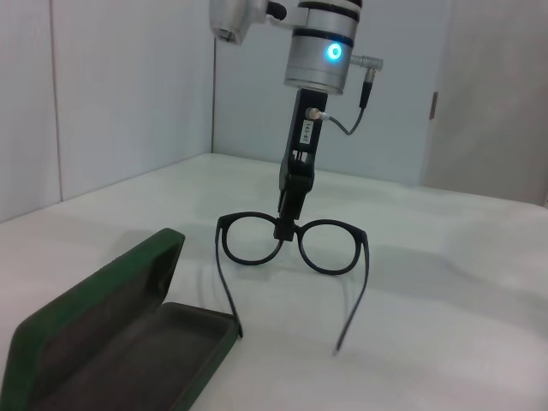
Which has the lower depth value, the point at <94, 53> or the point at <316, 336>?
The point at <316, 336>.
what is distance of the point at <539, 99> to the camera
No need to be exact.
169 cm.
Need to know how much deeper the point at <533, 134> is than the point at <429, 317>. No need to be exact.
128 cm.
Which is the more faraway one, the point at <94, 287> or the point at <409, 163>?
The point at <409, 163>.
